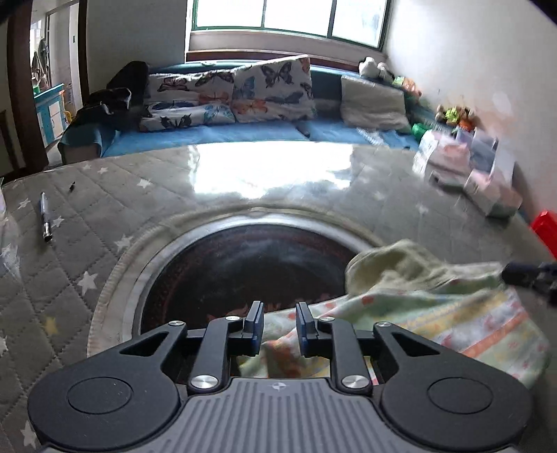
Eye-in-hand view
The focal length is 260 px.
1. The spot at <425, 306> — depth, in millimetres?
The depth is 201 mm.
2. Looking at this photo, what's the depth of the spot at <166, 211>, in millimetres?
Looks like 286 mm.
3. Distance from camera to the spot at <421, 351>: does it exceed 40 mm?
Yep
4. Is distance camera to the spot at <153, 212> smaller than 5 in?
Nope
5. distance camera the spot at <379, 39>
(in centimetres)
Maybe 211 cm.
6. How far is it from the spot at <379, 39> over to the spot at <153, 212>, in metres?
My estimate is 3.23 m.
